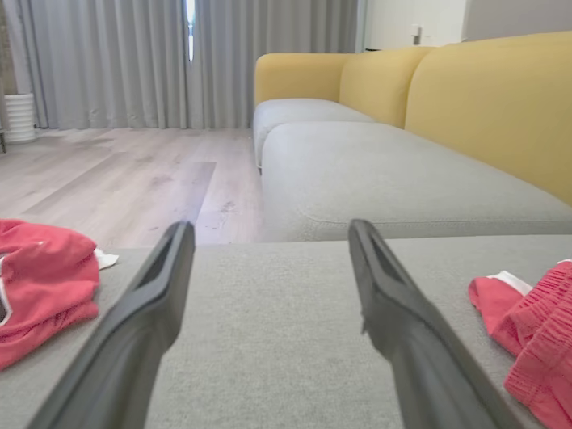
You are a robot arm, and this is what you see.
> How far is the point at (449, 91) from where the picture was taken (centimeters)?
Somewhere near 132.4 cm.
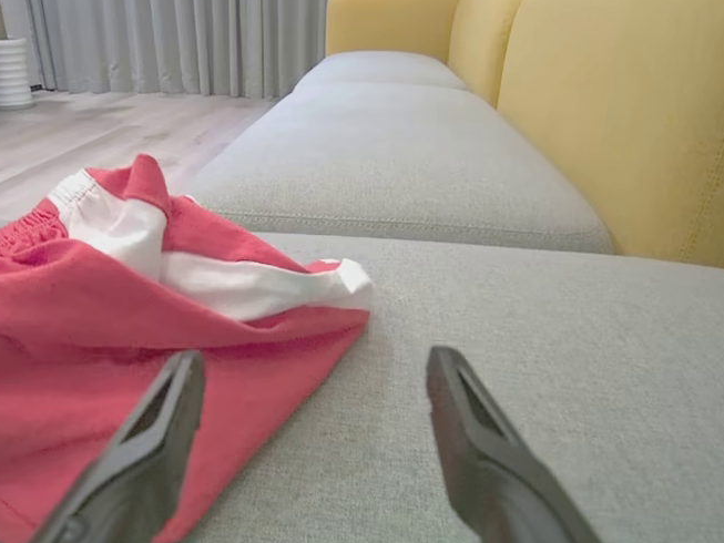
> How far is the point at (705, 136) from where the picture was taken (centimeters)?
Somewhere near 58.8 cm.
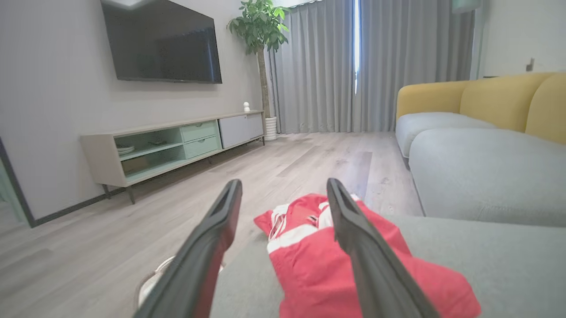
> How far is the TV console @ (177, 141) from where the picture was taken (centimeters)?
Somewhere near 185.4 cm.
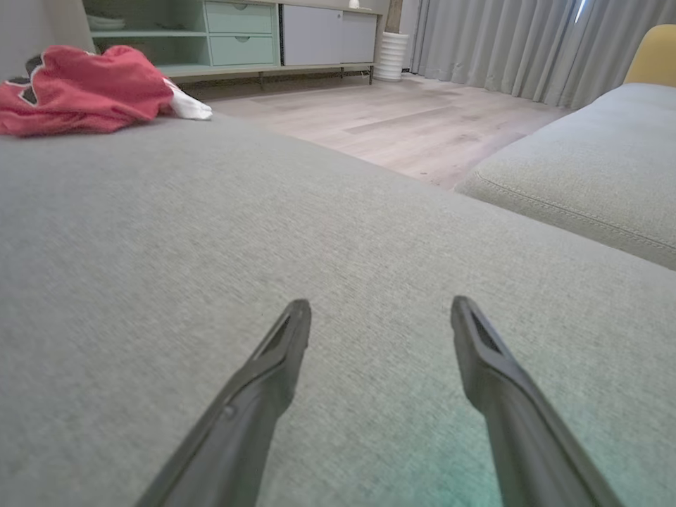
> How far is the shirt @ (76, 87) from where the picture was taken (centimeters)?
Somewhere near 35.3 cm.
